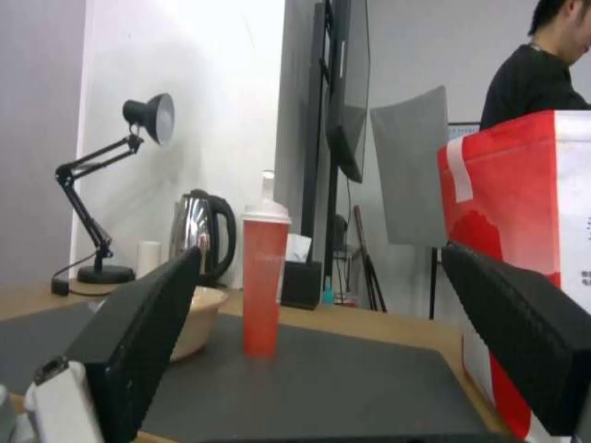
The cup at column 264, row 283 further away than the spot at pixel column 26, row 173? nope
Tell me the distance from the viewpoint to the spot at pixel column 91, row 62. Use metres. 1.192m
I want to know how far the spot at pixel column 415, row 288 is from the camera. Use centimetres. 297.0cm
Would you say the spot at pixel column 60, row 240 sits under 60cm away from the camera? nope
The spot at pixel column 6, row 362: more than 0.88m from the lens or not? nope
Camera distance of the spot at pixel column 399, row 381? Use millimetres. 459mm
